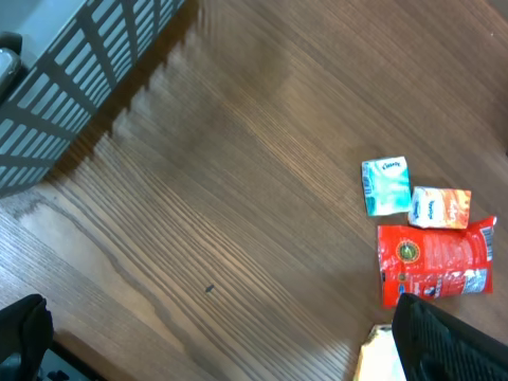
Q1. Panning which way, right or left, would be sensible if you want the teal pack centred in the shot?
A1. right

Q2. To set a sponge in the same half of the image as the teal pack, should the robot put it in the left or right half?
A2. right

